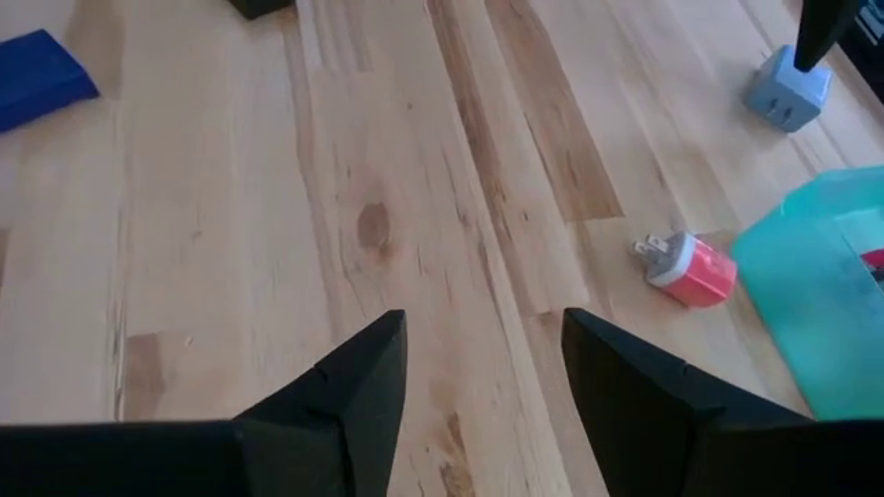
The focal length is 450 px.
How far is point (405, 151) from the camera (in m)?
0.257
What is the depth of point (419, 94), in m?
0.277
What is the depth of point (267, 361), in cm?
19.4
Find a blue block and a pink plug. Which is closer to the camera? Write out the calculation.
Blue block: pixel (44, 80), depth ≈ 20.6 cm
Pink plug: pixel (692, 271), depth ≈ 23.6 cm
Compare the depths: 20.6 < 23.6
Answer: blue block
